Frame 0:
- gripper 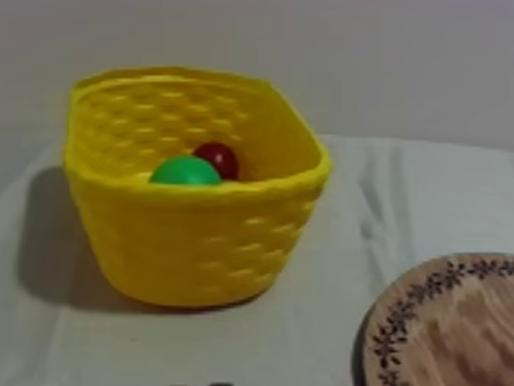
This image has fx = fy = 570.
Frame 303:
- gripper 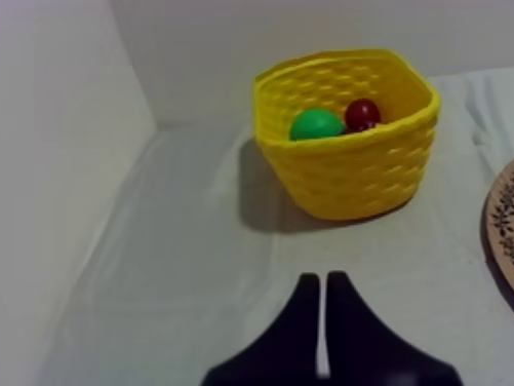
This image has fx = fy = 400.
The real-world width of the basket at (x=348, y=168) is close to 7.1 inches.
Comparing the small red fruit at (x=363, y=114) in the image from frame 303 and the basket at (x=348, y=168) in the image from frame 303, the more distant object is the small red fruit.
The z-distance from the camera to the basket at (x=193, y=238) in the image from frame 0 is 15.1 inches.
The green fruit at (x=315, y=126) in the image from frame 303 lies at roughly 18.7 inches from the camera.
